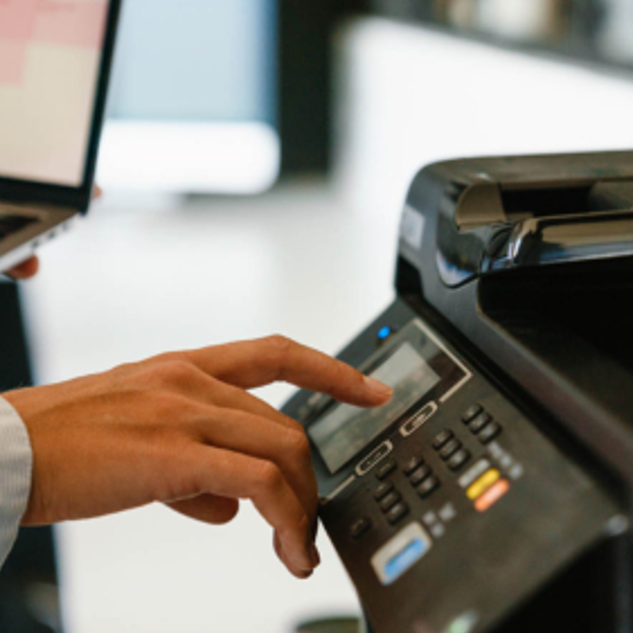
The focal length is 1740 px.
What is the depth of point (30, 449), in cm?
82.8
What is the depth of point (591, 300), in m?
0.86
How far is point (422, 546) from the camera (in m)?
0.77
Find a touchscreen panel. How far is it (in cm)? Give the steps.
Location: (406, 384)
Opposite edges: (321, 456), (442, 348)
Apparent size = √((442 - 321)² + (456 - 348)²) = 162 px
Physical size ≈ 8.5 cm
Distance = focal length × physical size / apparent size = 1740 × 8.5 / 162 = 91.3 cm
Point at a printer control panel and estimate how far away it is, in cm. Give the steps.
Location: (444, 496)
Opposite edges: (381, 316), (489, 627)
Apparent size = √((489 - 381)² + (627 - 316)²) = 329 px
Physical size ≈ 14.7 cm
Distance = focal length × physical size / apparent size = 1740 × 14.7 / 329 = 77.7 cm
